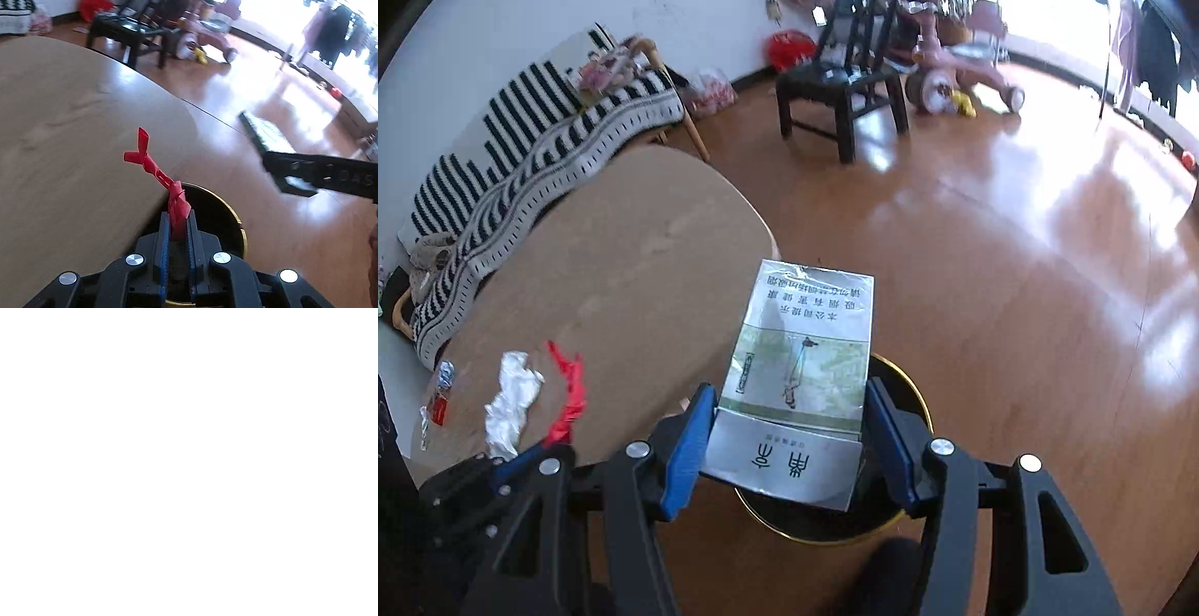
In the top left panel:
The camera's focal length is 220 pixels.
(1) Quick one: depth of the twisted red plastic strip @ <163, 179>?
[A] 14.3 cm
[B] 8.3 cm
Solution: [A] 14.3 cm
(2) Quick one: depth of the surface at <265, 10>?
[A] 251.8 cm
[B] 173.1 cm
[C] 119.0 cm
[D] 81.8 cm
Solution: [A] 251.8 cm
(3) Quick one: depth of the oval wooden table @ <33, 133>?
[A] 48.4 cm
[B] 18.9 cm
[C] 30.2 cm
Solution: [B] 18.9 cm
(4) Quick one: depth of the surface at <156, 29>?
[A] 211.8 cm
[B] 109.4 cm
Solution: [B] 109.4 cm
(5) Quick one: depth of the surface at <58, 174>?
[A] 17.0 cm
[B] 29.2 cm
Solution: [A] 17.0 cm
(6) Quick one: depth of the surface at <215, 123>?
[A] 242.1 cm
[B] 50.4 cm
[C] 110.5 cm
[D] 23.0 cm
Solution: [C] 110.5 cm
